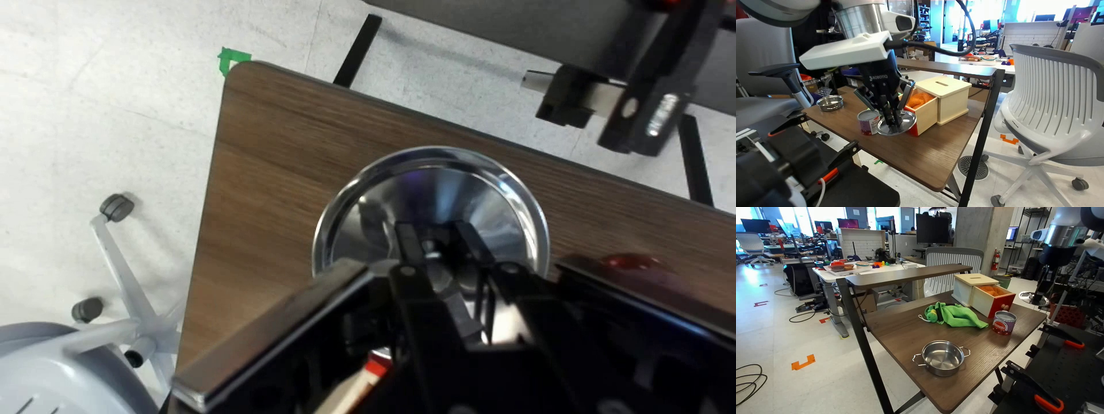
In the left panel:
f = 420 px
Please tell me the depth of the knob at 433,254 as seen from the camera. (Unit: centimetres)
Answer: 14.7 cm.
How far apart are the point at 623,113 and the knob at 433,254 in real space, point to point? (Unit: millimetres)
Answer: 117 mm.
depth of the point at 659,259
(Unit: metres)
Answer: 0.251 m.
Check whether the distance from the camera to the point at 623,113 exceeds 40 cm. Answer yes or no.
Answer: No.
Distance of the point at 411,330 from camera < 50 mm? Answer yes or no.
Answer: No.
